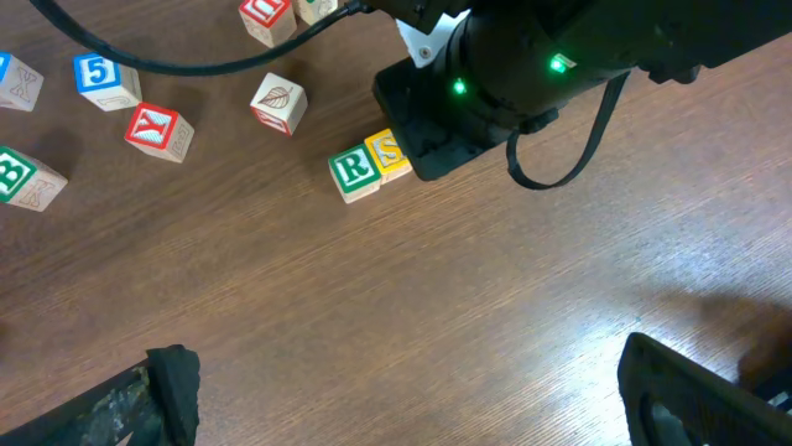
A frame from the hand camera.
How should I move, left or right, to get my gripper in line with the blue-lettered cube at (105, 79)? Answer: left
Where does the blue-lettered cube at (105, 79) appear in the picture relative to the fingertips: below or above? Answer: above
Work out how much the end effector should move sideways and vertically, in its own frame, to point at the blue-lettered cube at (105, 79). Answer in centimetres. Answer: 21.2 centimetres to the left and 3.9 centimetres up
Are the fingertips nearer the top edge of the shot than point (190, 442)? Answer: yes
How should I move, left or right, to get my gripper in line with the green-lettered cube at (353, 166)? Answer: left
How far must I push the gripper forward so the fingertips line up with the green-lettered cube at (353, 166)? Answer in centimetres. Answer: about 21.2 centimetres
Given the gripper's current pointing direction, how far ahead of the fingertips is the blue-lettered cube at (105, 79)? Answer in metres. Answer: about 0.235 metres
